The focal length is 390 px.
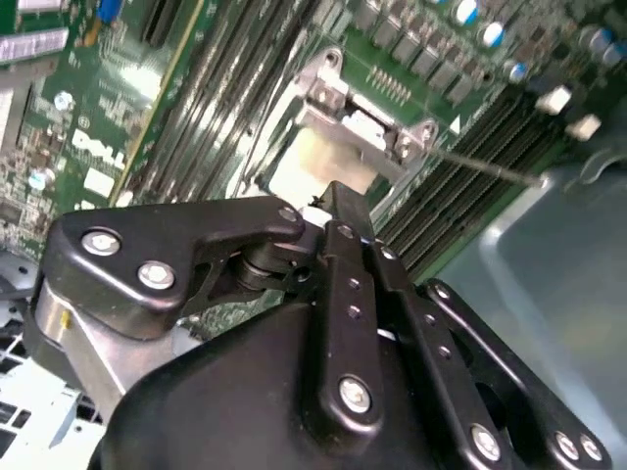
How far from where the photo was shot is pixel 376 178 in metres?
0.193

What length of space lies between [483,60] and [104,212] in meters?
0.162

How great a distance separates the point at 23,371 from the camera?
0.242 metres

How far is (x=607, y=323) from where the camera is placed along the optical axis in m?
0.138

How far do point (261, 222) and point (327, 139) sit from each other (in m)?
0.087

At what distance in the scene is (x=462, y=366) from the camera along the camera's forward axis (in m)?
0.083

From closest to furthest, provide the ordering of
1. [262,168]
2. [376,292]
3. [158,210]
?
[158,210]
[376,292]
[262,168]

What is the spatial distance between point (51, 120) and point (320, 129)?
0.421ft

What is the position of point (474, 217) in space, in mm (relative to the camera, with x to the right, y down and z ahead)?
(86, -8, 206)

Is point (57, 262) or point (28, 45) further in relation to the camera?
point (28, 45)

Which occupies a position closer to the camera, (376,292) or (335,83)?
(376,292)

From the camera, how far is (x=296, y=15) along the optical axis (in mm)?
157

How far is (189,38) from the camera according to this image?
0.451ft

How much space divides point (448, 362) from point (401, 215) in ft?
0.432

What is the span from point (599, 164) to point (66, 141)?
0.247 metres

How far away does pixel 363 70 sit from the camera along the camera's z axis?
0.169 m

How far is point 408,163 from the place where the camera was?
0.189 m

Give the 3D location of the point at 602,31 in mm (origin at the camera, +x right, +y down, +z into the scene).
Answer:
(117, -81, 155)

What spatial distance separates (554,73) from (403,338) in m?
0.145

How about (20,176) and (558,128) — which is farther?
(20,176)

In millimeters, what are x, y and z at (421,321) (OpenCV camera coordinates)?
(26, 21, 92)

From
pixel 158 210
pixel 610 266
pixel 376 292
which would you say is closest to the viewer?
pixel 158 210

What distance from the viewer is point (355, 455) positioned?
60 millimetres
